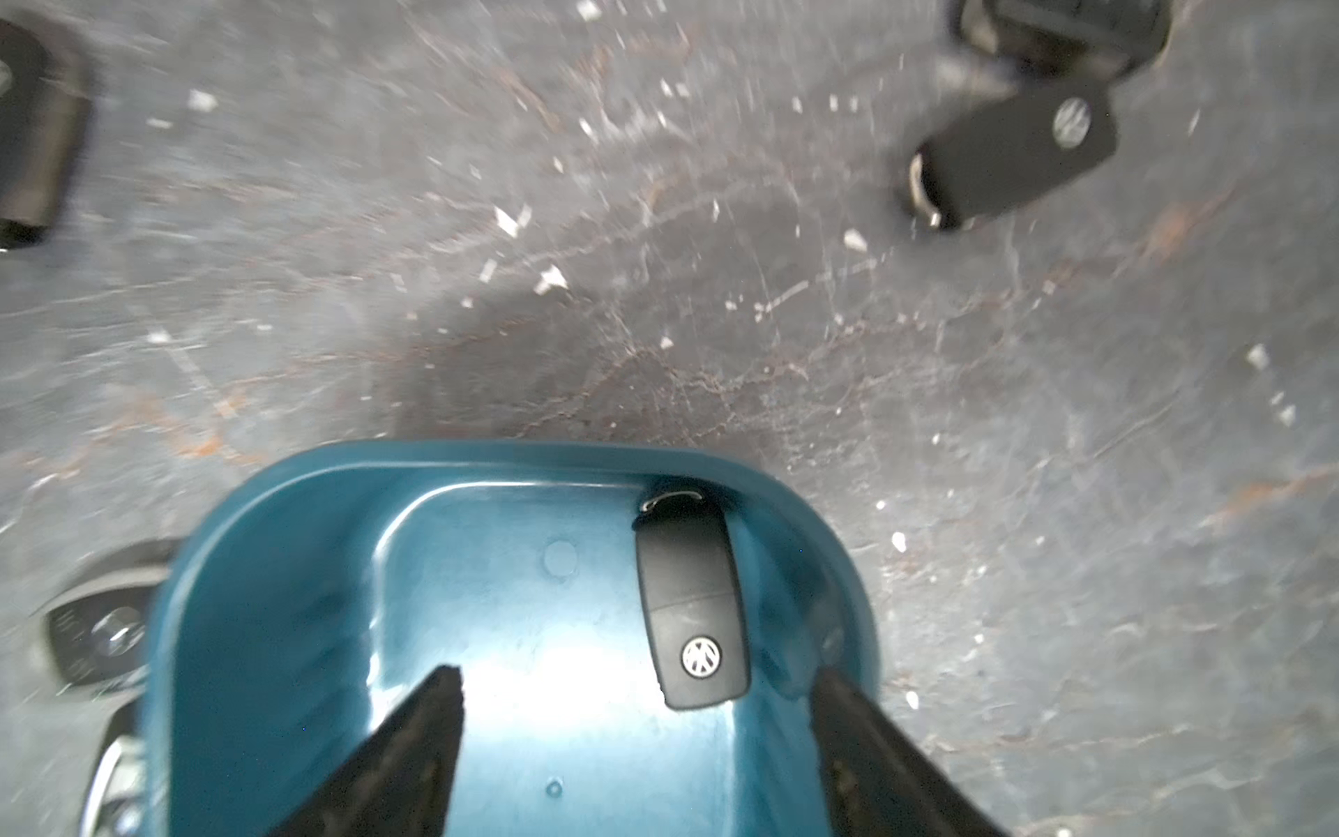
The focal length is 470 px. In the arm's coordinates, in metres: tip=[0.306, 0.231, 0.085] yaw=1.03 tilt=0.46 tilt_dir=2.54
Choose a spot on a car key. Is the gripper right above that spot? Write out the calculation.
Car key: pixel (693, 609)
Spot straight below the gripper: (642, 587)
Gap right in the image: about 0.016 m
Gap up in the image: about -0.008 m
Image right, in the arm's axes = (cos(yaw), sin(yaw)) = (cos(1.03), sin(1.03)) = (0.515, 0.857)
Image up, in the arm's axes = (-sin(yaw), cos(yaw)) = (-0.857, 0.515)
Move = gap right * image right + gap up * image up = 0.016 * (0.515, 0.857) + (-0.008) * (-0.857, 0.515) = (0.015, 0.010) m
Goal = tip + move = (0.306, 0.231) + (0.015, 0.010) = (0.321, 0.241) m
Length of the move = sqrt(0.015^2 + 0.010^2) = 0.018 m
Lined up (within 0.02 m)? 0.018 < 0.02, so yes
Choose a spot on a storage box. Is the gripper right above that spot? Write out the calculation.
Storage box: pixel (506, 579)
Spot straight below the gripper: (642, 587)
Gap right in the image: about -0.048 m
Gap up in the image: about -0.003 m
Image right, in the arm's axes = (cos(yaw), sin(yaw)) = (cos(1.03), sin(1.03)) = (0.515, 0.857)
Image up, in the arm's axes = (-sin(yaw), cos(yaw)) = (-0.857, 0.515)
Move = gap right * image right + gap up * image up = -0.048 * (0.515, 0.857) + (-0.003) * (-0.857, 0.515) = (-0.022, -0.043) m
Goal = tip + move = (0.306, 0.231) + (-0.022, -0.043) = (0.284, 0.188) m
Length of the move = sqrt((-0.022)^2 + (-0.043)^2) = 0.048 m
Lined up (within 0.02 m)? 0.048 >= 0.02, so no
